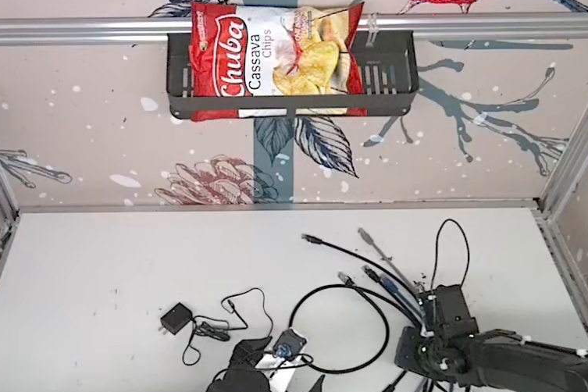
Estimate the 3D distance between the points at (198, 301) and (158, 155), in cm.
33.5
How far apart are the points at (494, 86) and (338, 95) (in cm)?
37.9
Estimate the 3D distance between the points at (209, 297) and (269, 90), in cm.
40.0
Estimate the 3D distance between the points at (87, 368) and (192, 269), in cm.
27.5
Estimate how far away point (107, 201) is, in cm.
128.0
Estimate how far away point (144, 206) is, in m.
1.284
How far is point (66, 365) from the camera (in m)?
1.003
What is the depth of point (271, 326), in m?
1.045
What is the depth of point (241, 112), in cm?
93.4
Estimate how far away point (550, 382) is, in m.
0.577
